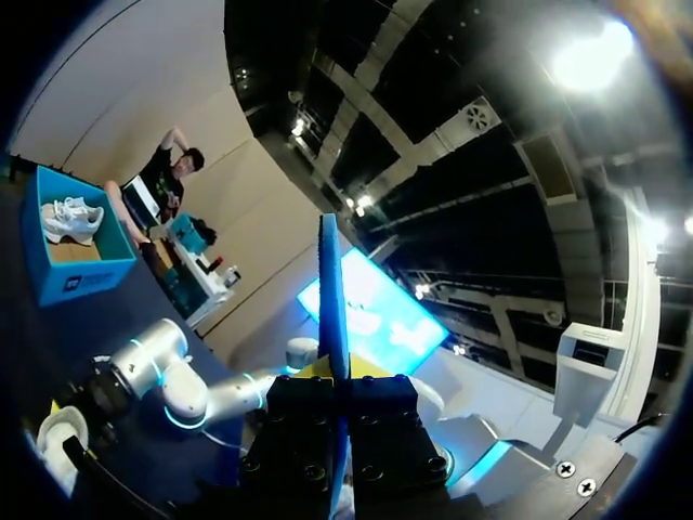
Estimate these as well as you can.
How far off is pixel x=415, y=273 from whoever took this picture? (Unit: m) Use a full sentence.
Answer:
The depth of pixel x=415, y=273 is 6.2 meters.
How far off is pixel x=371, y=81 from whoever took this picture? (Unit: m) Use a full sentence.
Answer:
The depth of pixel x=371, y=81 is 3.3 meters.
How far off is pixel x=157, y=259 from whoever took this picture? (Unit: m) Use a full sentence.
Answer:
The depth of pixel x=157, y=259 is 1.2 meters.
How far off is pixel x=404, y=277 from whoever took this picture? (Unit: m) Use a full sentence.
Answer:
The depth of pixel x=404, y=277 is 6.5 meters.
